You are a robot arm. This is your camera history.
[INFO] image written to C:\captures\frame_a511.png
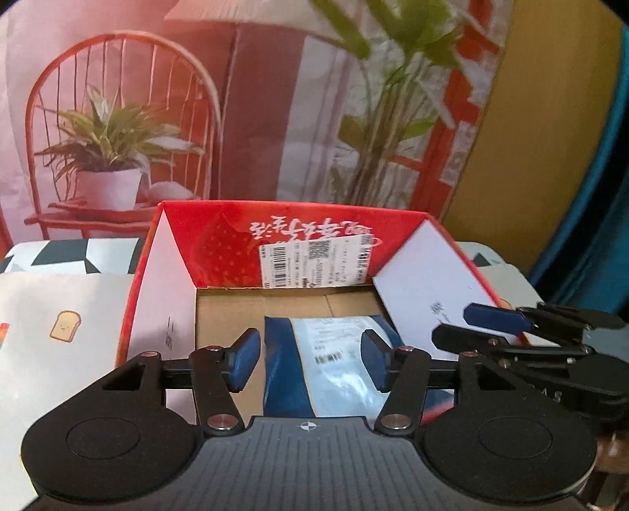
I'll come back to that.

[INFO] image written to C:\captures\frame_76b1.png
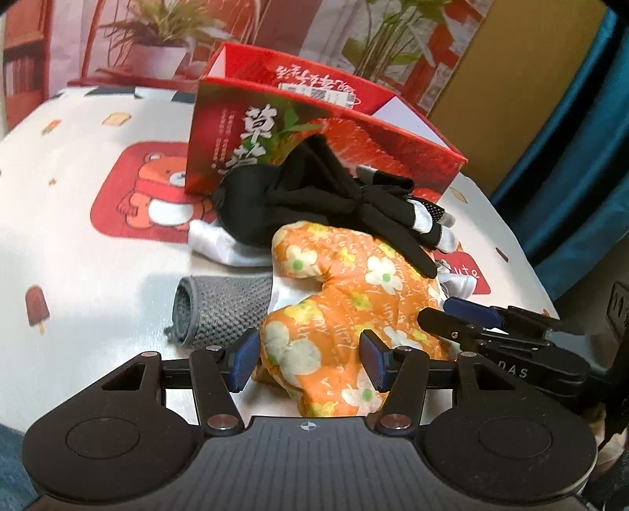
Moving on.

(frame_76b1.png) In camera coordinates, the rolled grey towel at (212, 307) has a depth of 17.7 centimetres.
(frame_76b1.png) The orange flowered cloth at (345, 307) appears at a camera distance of 19.0 centimetres.
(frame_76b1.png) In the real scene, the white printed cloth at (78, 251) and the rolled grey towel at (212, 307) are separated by 14.8 centimetres, point to point.
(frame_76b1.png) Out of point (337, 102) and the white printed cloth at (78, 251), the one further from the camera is point (337, 102).
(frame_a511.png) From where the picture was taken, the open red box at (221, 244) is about 30.3 centimetres away.
